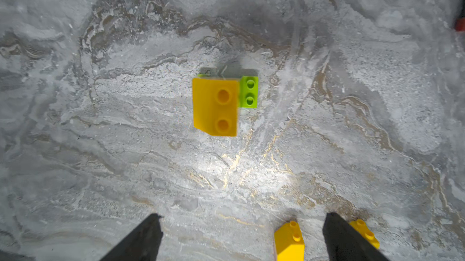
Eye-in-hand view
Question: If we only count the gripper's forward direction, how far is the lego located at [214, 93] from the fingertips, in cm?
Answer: 3.6 cm.

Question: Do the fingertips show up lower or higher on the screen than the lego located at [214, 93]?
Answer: Lower.

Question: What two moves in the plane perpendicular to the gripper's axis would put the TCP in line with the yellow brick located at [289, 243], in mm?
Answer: 51 mm right, then 127 mm down.

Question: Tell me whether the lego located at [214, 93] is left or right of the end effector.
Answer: Left.

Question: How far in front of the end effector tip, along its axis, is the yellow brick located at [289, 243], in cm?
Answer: 6.8 cm.

